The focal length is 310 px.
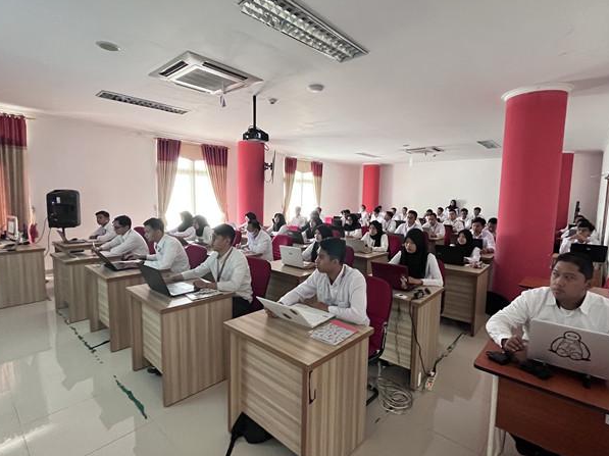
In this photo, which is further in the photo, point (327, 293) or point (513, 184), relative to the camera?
point (513, 184)

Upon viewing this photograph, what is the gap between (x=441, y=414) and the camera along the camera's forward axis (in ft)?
7.72

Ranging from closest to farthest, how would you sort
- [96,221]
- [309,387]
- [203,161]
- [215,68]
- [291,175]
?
[309,387]
[215,68]
[96,221]
[203,161]
[291,175]

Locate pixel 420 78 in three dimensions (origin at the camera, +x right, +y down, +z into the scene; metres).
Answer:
(1.31, -1.68, 3.38)

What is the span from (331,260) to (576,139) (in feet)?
24.6

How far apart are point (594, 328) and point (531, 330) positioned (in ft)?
1.80

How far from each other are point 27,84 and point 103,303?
2937mm

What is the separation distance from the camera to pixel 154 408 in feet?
8.15

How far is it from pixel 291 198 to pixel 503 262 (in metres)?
7.76

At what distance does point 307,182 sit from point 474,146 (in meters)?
5.65

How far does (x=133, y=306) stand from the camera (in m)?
2.93

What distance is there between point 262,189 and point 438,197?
7622 mm

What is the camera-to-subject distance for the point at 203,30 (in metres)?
2.54

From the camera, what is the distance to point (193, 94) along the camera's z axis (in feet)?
14.0

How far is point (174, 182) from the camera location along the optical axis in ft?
25.2

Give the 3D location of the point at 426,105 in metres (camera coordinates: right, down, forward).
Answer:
(1.80, -1.79, 4.41)

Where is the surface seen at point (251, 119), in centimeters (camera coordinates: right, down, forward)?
(-92, -193, 556)

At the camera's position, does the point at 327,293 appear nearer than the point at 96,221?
Yes

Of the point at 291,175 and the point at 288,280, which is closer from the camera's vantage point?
the point at 288,280

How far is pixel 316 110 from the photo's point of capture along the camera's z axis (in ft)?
16.0

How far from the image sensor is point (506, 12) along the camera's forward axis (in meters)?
2.11

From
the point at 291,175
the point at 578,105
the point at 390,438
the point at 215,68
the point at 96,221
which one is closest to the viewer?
the point at 390,438

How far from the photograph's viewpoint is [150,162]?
7.32 meters
